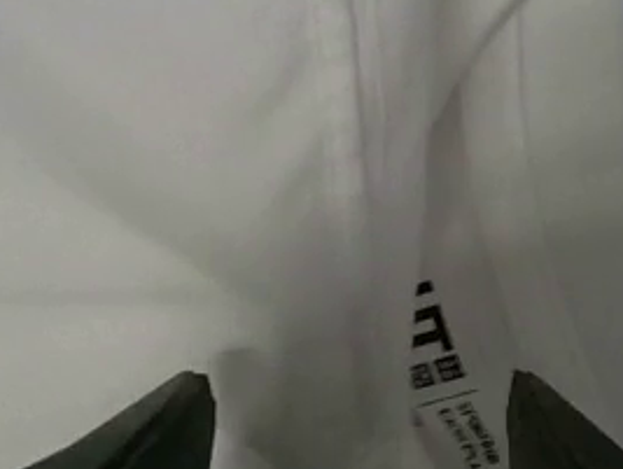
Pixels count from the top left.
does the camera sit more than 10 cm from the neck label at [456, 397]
yes

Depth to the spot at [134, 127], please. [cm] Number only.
17.4

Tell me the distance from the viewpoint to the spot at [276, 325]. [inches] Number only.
7.0

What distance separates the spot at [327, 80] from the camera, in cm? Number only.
15.7

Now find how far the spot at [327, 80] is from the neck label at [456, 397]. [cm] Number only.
6.6

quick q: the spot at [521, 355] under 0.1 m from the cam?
no

